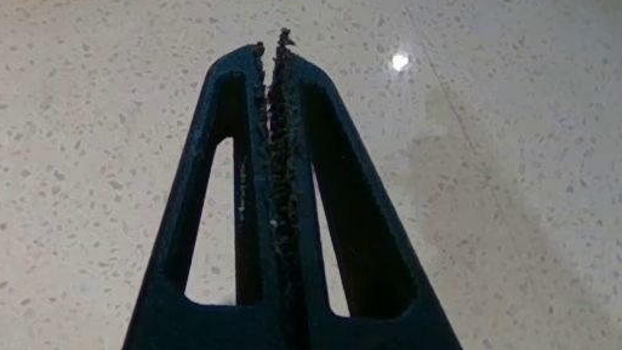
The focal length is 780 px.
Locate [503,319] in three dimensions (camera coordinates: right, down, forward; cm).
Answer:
(8.1, 6.1, 35.8)

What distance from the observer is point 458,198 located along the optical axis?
378 millimetres

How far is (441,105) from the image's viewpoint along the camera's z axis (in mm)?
397

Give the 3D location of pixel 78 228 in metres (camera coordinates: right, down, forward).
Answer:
(-0.098, 0.023, 0.323)

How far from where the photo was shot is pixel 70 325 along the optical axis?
0.306 meters

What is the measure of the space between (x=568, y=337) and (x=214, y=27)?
0.212 meters

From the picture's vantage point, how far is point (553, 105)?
0.414 m

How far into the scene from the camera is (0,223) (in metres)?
0.315

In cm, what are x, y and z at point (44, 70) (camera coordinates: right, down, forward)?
(-12.4, -4.8, 34.8)

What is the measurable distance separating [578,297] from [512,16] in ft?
0.496

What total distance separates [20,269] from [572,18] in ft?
1.036

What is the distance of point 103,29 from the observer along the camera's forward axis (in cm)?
36.6

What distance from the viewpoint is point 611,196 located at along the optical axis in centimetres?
39.9

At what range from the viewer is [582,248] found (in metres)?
0.383

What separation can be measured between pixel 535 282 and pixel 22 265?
223 millimetres

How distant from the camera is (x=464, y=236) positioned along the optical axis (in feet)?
1.213

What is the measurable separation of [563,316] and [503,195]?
0.059 metres
